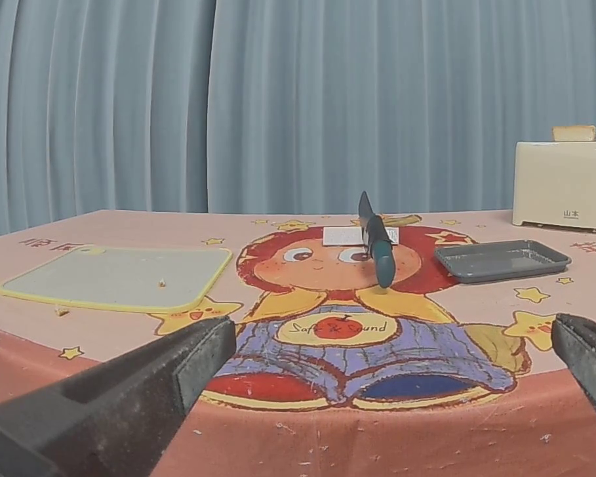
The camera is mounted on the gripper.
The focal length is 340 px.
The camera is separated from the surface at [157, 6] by 118 centimetres.
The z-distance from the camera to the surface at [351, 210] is 126 centimetres.
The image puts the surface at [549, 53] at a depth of 95 centimetres.
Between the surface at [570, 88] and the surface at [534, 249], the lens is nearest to the surface at [534, 249].
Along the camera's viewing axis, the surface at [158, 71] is 125 centimetres out.
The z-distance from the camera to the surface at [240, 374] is 24 centimetres.
